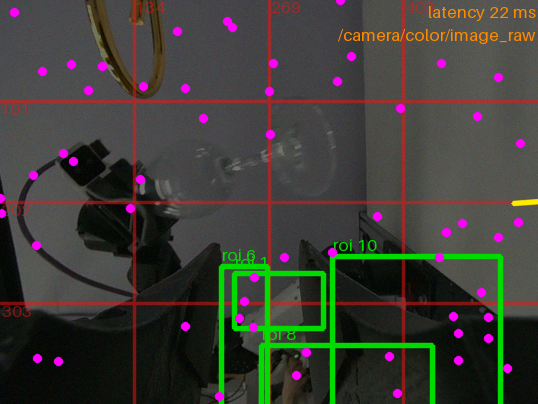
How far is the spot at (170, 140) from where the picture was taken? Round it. 82 centimeters.
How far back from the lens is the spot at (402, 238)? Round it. 57 centimeters.
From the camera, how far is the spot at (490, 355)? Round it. 3 centimeters.
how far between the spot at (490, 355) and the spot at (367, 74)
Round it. 75 centimeters.
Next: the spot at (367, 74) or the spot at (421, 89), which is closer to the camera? The spot at (421, 89).
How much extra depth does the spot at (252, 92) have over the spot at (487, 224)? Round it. 46 centimeters.
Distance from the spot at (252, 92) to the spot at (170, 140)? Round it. 23 centimeters.
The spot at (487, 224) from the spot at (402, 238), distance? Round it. 24 centimeters.
